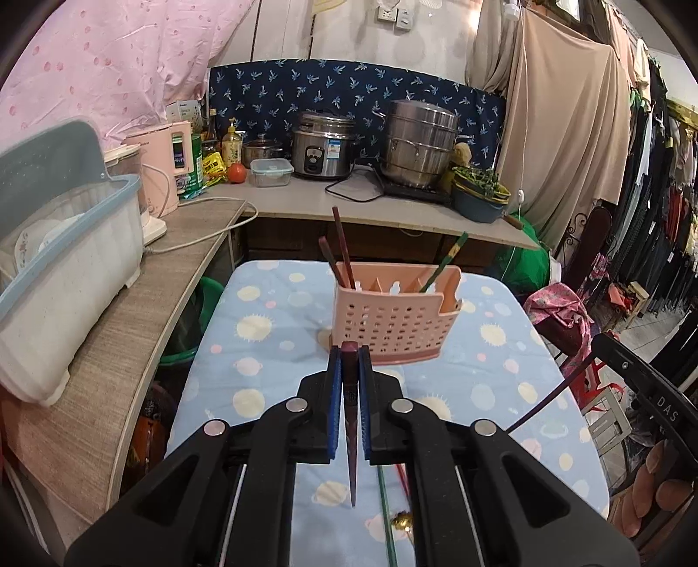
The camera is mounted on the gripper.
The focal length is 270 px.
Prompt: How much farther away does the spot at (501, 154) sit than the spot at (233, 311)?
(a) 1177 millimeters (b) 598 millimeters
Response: (b)

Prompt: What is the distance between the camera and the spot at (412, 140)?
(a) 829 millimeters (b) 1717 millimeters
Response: (a)

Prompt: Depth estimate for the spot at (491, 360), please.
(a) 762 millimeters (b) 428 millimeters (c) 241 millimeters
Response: (b)

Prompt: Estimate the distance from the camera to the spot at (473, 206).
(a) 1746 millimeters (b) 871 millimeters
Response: (b)

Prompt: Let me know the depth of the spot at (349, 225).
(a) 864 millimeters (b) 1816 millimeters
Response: (a)

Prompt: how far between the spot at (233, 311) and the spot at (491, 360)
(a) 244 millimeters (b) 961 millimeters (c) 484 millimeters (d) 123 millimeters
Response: (c)

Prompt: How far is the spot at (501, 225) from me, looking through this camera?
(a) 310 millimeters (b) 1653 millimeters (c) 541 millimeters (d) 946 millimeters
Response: (d)

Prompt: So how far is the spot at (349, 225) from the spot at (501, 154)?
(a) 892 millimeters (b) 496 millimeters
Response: (a)

